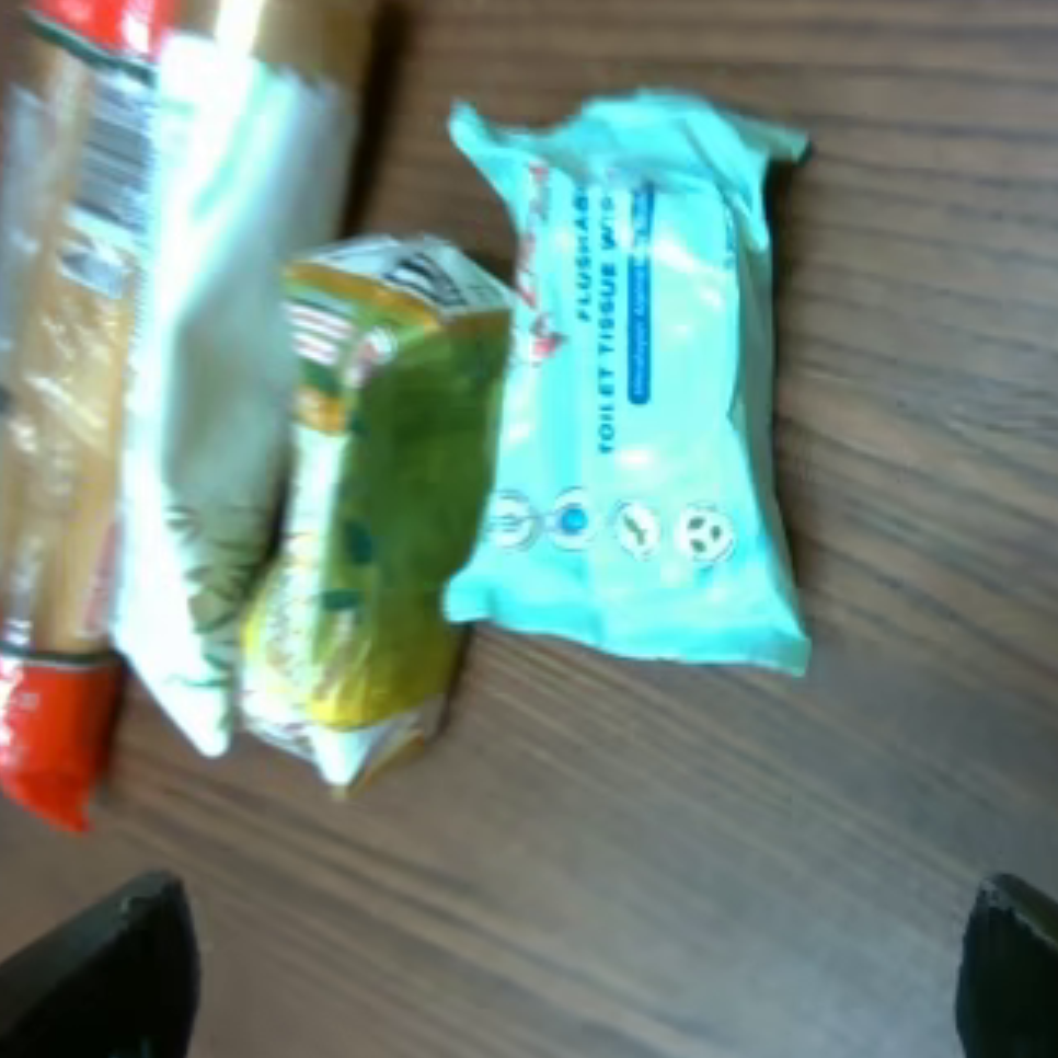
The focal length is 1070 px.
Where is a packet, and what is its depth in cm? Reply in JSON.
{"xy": [353, 642], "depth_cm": 25.6}
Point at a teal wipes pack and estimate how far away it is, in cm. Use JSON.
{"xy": [629, 560], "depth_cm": 23.6}
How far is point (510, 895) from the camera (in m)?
0.298
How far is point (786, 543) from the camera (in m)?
0.246
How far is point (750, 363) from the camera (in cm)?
22.2
